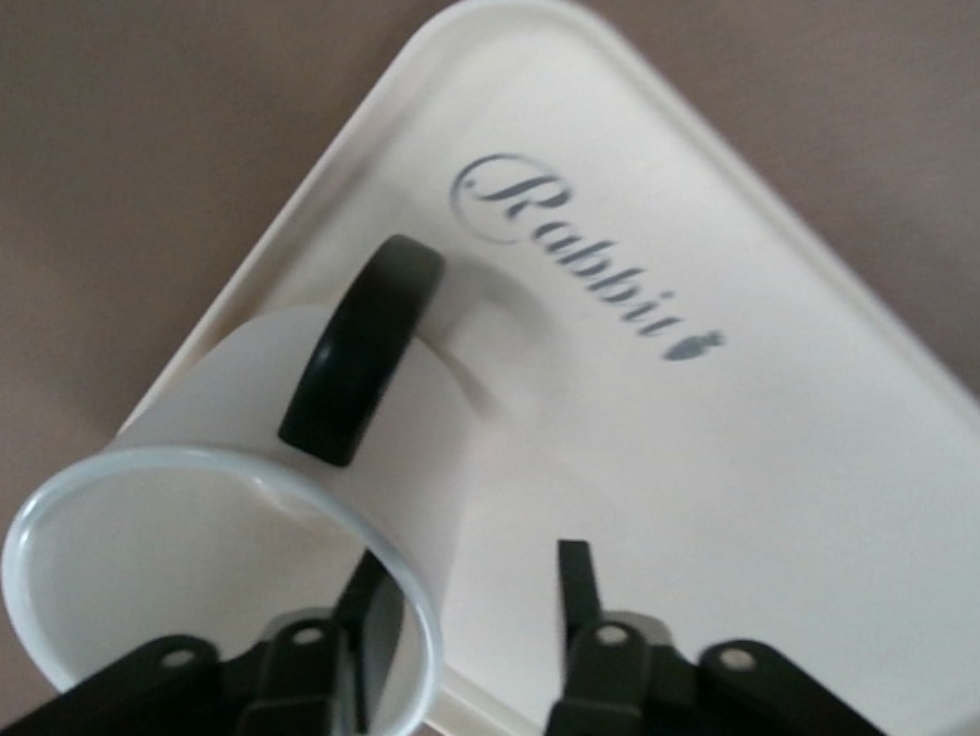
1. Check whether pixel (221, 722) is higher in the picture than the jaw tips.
no
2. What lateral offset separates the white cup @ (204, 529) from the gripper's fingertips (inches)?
left 2.9 in
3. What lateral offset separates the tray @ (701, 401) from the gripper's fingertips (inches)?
right 2.5 in
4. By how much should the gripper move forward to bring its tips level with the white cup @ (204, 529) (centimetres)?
about 2.6 cm
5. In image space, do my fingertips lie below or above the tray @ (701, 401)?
below
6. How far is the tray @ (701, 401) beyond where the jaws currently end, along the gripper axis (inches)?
about 1.9 in
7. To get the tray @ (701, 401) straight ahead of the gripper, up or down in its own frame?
up
